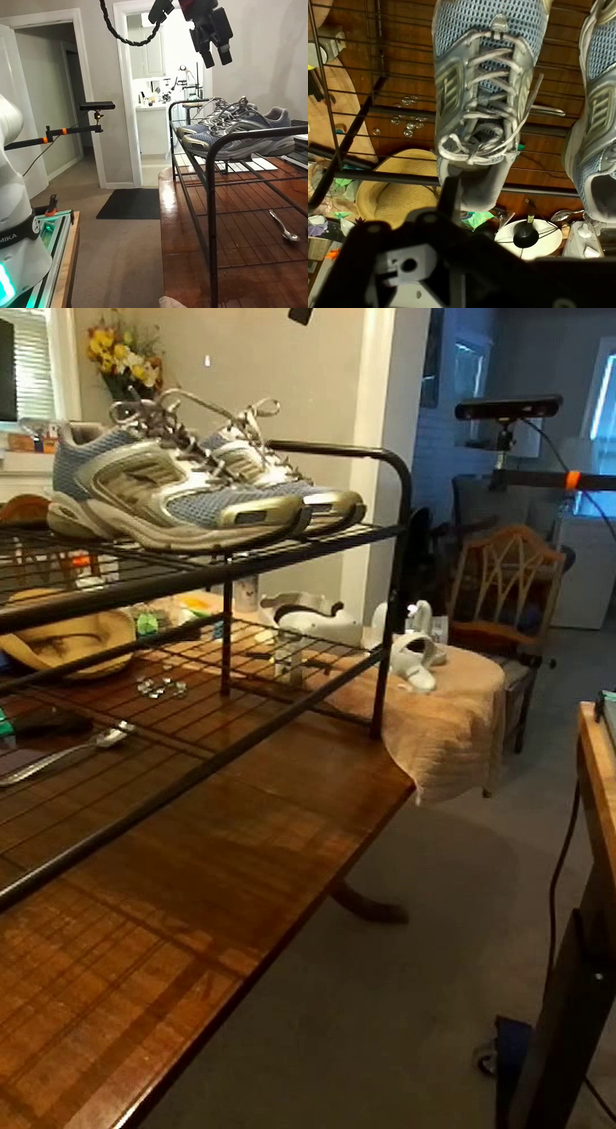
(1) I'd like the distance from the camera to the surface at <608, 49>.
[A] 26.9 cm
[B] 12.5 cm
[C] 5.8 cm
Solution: [A] 26.9 cm
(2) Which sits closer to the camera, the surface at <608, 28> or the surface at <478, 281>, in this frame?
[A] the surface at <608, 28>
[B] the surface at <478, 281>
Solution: [B] the surface at <478, 281>
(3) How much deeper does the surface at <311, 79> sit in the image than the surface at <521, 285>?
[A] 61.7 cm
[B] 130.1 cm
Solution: [A] 61.7 cm
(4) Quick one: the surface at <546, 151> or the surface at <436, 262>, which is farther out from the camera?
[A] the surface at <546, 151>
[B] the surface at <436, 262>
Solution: [A] the surface at <546, 151>
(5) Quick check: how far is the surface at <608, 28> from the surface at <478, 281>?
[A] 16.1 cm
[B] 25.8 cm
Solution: [B] 25.8 cm
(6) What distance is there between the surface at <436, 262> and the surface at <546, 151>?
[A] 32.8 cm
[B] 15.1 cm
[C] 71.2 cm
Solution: [C] 71.2 cm
